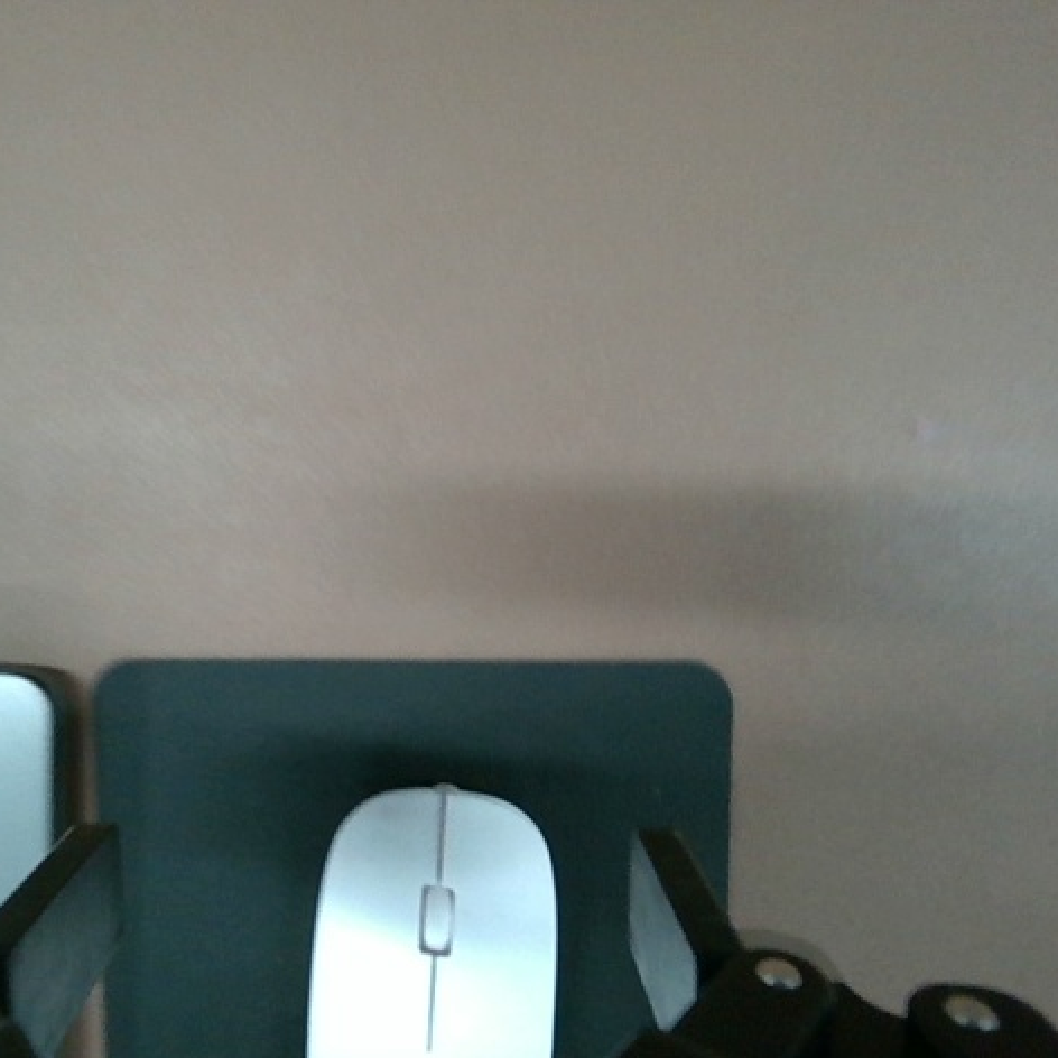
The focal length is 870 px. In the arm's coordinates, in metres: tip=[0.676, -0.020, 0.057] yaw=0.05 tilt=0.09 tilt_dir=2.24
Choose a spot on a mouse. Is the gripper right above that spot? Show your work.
Mouse: pixel (435, 917)
Spot straight below the gripper: (398, 803)
Error right in the image ~ 0.009 m
Error up in the image ~ -0.026 m
Image right, in the arm's axes = (cos(yaw), sin(yaw)) = (cos(0.05), sin(0.05)) = (0.999, 0.050)
Image up, in the arm's axes = (-sin(yaw), cos(yaw)) = (-0.050, 0.999)
Move = error right * image right + error up * image up = 0.009 * (0.999, 0.050) + (-0.026) * (-0.050, 0.999) = (0.010, -0.026) m
Target = tip + move = (0.676, -0.020) + (0.010, -0.026) = (0.686, -0.046) m
Distance to move = sqrt(0.010**2 + (-0.026)**2) = 0.028 m
Lined up (within 0.02 m)? 0.028 >= 0.02, so no
